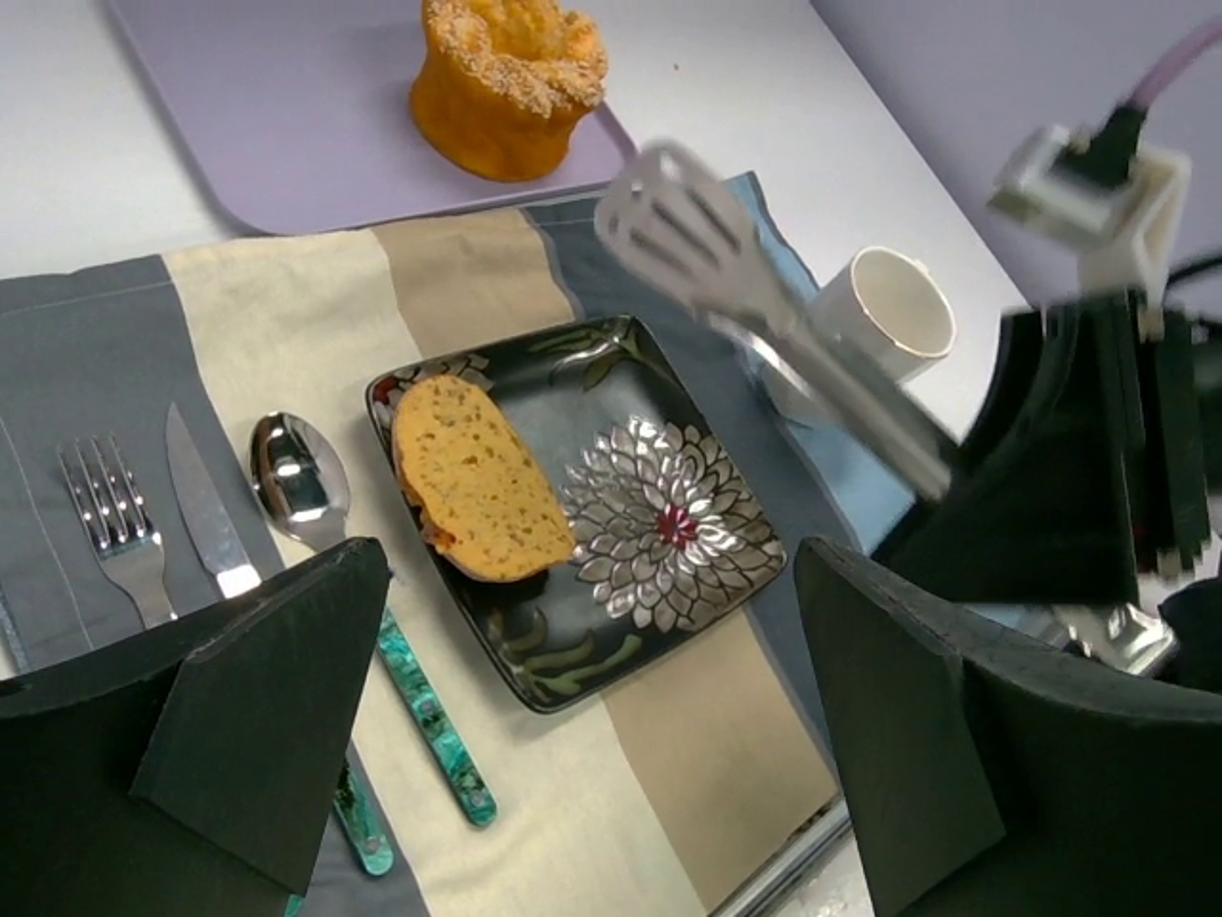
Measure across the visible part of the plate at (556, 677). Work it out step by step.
True size ≈ 19.5 cm
Opposite edges: (486, 344), (664, 652)
Size in pixels = √((664 - 486)² + (652 - 344)²) = 356 px
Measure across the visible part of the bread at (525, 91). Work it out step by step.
True size ≈ 12.6 cm
Opposite edges: (411, 91), (604, 91)
Size in pixels = 604 - 411 = 193 px
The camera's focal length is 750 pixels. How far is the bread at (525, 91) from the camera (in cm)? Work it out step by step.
Depth = focal length × true size / size in pixels = 750 × 12.6 / 193 = 49.0 cm
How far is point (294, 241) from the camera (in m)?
0.40
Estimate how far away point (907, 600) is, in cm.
10.4
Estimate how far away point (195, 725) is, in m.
0.08
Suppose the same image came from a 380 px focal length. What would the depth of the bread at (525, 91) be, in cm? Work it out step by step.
Depth = focal length × true size / size in pixels = 380 × 12.6 / 193 = 24.8 cm
